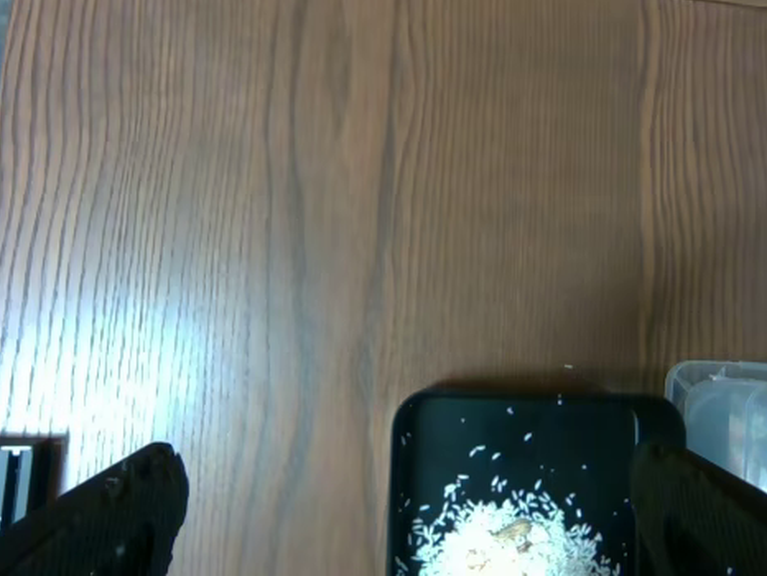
[INFO] the black tray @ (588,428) lateral side vs the fingertips: Right.
[INFO] the black tray forward separation from the jaw tips along the gripper's axis: 0.218 meters.
